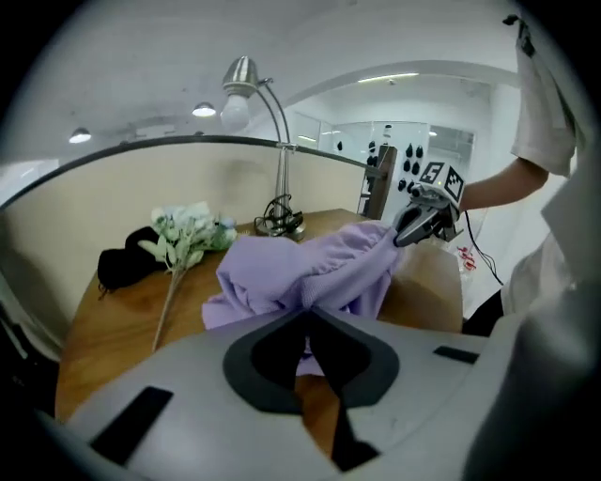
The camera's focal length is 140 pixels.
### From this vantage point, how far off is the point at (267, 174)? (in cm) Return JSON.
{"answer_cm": 44}

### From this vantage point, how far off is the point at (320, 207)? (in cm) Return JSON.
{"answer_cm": 66}

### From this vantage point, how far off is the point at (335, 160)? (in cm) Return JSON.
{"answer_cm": 61}

